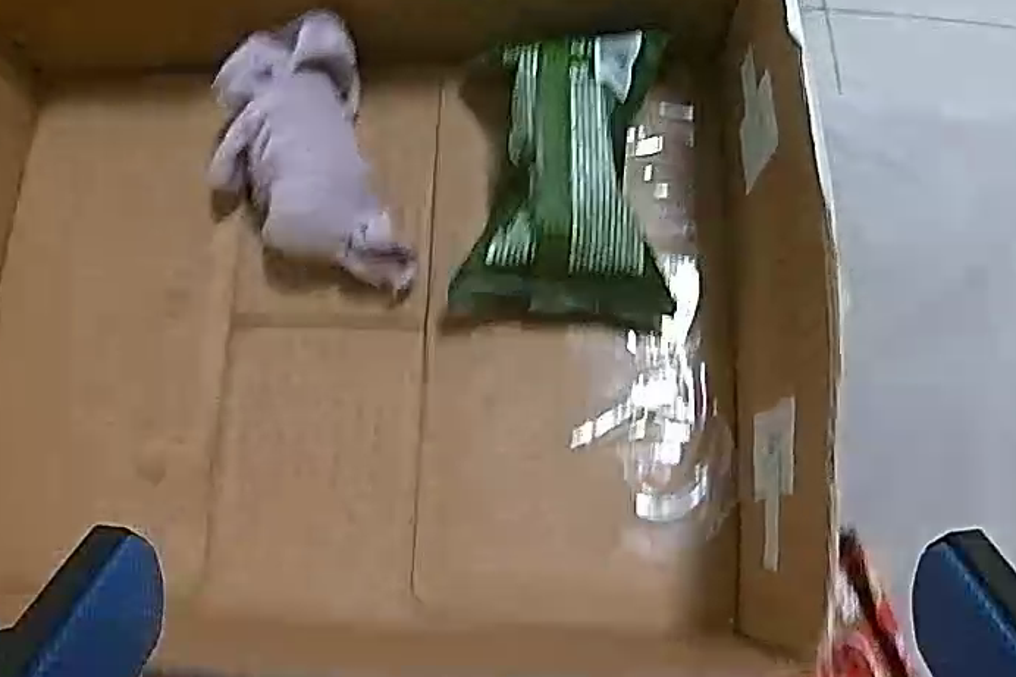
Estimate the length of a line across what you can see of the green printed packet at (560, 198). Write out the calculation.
True size ≈ 10.0 cm
Opposite edges: (560, 38), (560, 316)
Apparent size = 316 - 38 = 278 px
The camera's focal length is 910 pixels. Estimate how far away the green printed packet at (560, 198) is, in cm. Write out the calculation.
Distance = focal length · true size / apparent size = 910 · 10.0 / 278 = 32.7 cm
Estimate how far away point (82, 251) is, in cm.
35.2
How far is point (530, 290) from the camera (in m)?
0.321
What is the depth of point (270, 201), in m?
0.323
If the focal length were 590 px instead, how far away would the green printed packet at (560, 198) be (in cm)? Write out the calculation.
Distance = focal length · true size / apparent size = 590 · 10.0 / 278 = 21.2 cm
